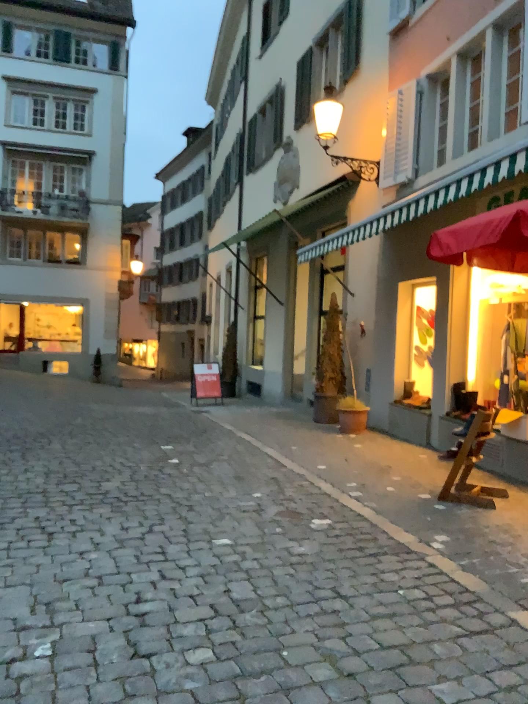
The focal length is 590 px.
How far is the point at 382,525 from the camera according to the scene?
13.7 feet

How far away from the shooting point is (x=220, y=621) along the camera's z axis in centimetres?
268

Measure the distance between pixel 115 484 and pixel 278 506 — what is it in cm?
141

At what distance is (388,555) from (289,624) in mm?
1132

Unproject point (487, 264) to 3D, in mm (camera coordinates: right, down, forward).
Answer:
(1262, -453, 3299)

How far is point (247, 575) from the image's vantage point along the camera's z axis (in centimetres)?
321

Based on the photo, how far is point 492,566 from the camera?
3.48 meters

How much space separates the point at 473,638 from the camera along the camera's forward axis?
2654 millimetres

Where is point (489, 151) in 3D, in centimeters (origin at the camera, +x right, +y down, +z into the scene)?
(159, -135, 410)

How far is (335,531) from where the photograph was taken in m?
4.03

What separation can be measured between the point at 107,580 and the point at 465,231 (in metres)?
2.62

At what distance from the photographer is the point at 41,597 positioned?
2.85 meters

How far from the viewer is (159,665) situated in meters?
2.32

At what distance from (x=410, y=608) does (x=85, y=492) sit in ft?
9.05

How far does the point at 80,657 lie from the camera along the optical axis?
2.35m

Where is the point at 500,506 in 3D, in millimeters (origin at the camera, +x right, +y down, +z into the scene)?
(1865, 1269, 4594)
